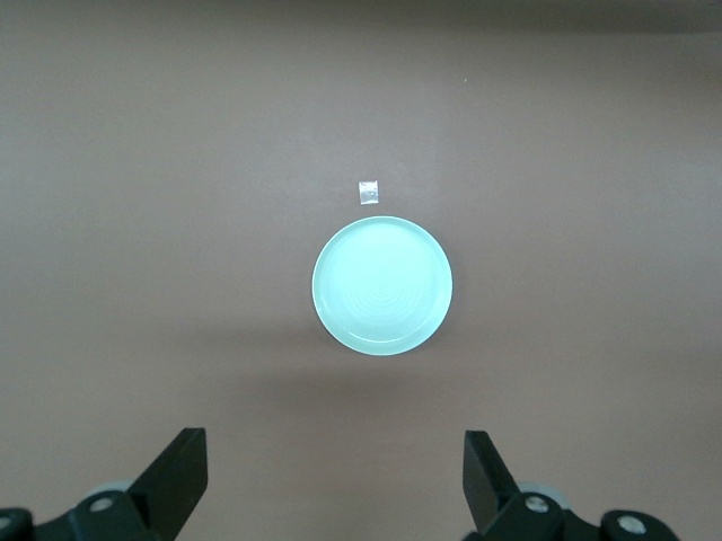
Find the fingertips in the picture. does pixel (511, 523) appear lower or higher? Lower.
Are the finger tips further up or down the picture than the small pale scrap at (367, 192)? Down.
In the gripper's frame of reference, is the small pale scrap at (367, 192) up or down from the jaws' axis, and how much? 13.5 cm up.
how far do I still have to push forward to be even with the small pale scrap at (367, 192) 42.8 cm.
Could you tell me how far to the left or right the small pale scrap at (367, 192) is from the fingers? 1.3 cm to the right.
